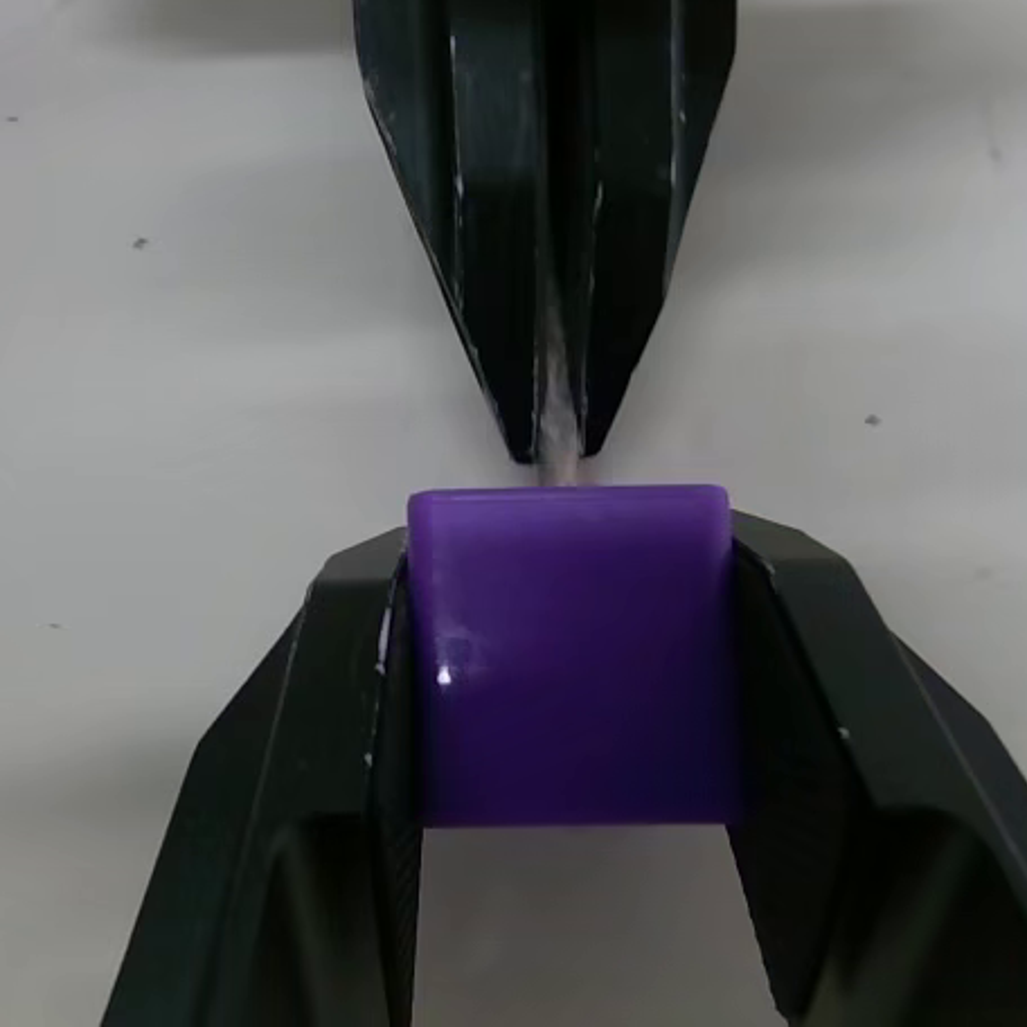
> To grasp the purple block, what opening width is needed in millimeters? Roughly is fine. Reply in plain English.
The width of the purple block is 27 millimeters.
> What's the camera depth reading for the purple block in millimeters? Roughly is fine. Reply in plain English.
The camera depth at the purple block is 77 millimeters.
